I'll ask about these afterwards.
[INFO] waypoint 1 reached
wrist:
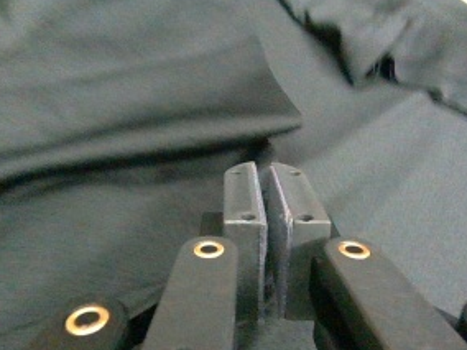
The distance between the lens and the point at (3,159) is 0.117 m.
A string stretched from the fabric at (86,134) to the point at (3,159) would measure 0.028 m.
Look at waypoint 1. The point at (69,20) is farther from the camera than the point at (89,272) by 0.046 m.
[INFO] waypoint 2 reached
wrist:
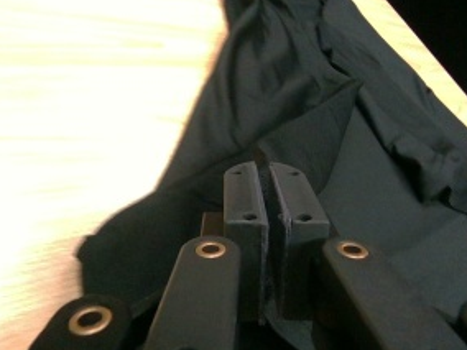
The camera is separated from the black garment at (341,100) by 0.261 m.
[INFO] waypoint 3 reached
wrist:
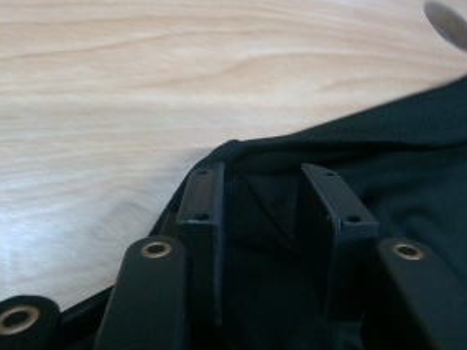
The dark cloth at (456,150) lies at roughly 0.181 m from the camera.
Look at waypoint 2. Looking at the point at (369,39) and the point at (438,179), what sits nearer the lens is the point at (438,179).
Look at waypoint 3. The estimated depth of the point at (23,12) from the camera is 0.125 m.
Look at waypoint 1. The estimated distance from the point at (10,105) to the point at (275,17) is 0.137 m.
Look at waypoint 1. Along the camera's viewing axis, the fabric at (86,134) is 0.130 m out.
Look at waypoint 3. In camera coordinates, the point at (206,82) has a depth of 0.141 m.
